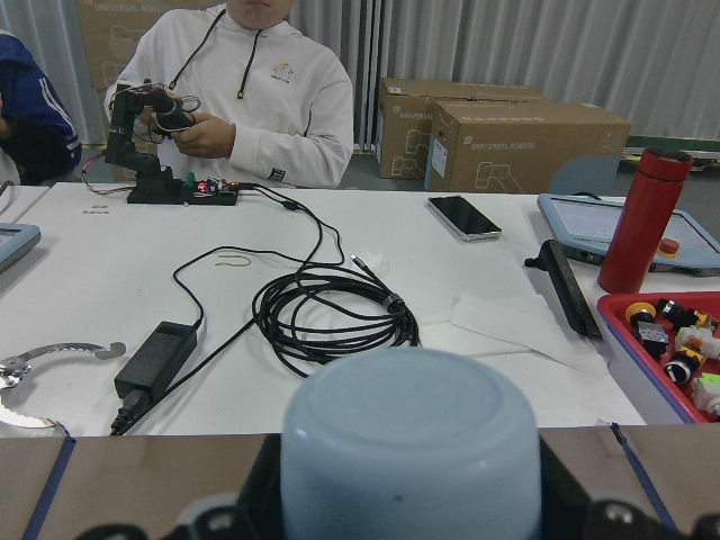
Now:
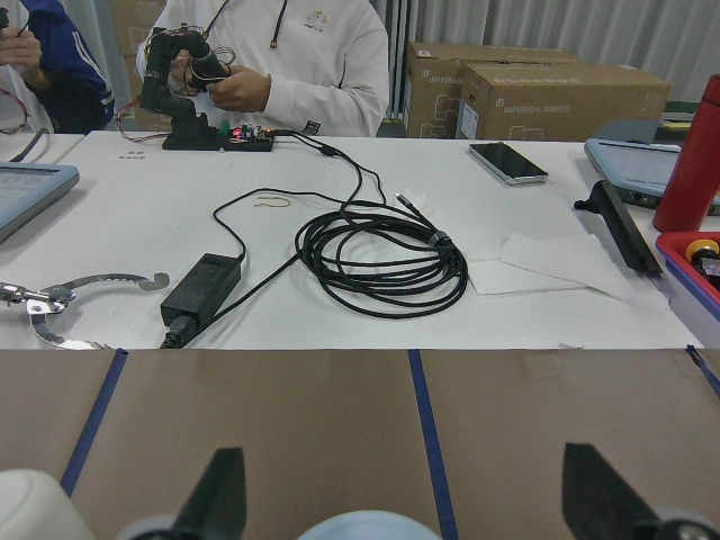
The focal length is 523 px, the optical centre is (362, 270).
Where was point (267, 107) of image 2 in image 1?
[232, 154]
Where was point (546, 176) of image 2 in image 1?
[499, 231]
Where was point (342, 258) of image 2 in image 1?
[297, 323]
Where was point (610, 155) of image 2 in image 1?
[560, 211]
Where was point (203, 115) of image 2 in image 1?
[167, 169]
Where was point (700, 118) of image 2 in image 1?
[637, 184]
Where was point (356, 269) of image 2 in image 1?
[310, 335]
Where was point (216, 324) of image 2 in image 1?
[169, 397]
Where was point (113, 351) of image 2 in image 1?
[61, 438]
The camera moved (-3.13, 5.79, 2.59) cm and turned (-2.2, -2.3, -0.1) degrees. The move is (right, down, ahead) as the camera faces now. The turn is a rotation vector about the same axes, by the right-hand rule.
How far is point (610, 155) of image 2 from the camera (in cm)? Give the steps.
In image 1: (560, 211)
Lens distortion: small
Without the rotation = (560, 211) rotated by (2.2, 2.3, 0.1) degrees = (586, 190)
Shift in y = 190 - 155 = 35 px
Pixels from centre = 190 - 270 = -80 px
Depth = (focal length * move down - pixels from centre * move ahead) / shift = (523 * 5.79 - (-80) * 2.59) / 35 = (3028.17 - (-207.2)) / 35 = 3235.37 / 35 = 92.4 cm
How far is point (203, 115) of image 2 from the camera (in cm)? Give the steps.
In image 1: (167, 169)
Lens distortion: small
Without the rotation = (167, 169) rotated by (2.2, 2.3, 0.1) degrees = (189, 149)
Shift in y = 149 - 115 = 34 px
Pixels from centre = 149 - 270 = -121 px
Depth = (focal length * move down - pixels from centre * move ahead) / shift = (523 * 5.79 - (-121) * 2.59) / 34 = (3028.17 - (-313.39)) / 34 = 3341.56 / 34 = 98.3 cm
